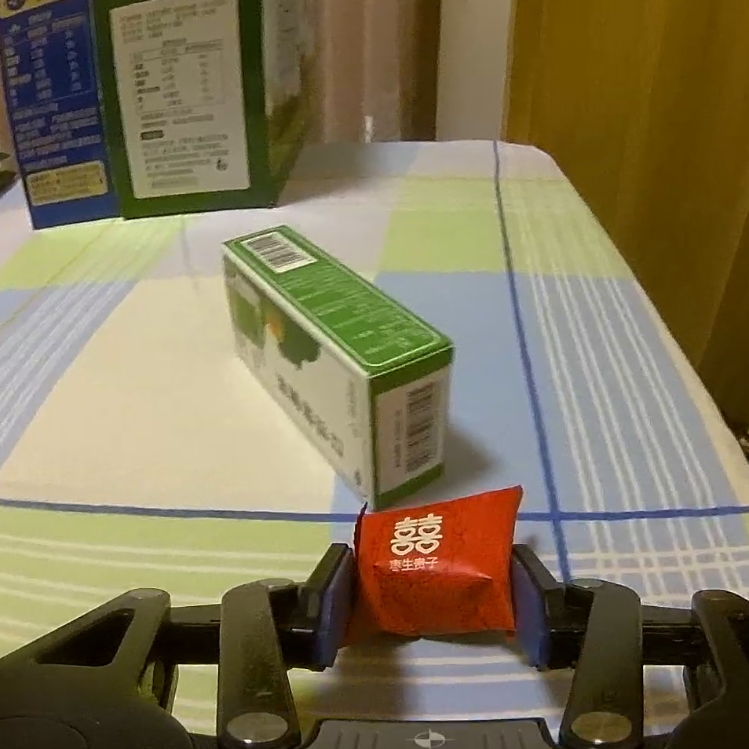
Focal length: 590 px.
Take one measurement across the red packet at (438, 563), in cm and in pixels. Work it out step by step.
Actual size ≈ 3.4 cm
Opposite edges: (438, 502), (440, 637)
Size in pixels = √((440 - 438)² + (637 - 502)²) = 135 px
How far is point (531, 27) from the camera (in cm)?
46.5
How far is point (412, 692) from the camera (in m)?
0.149
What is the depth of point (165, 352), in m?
0.265
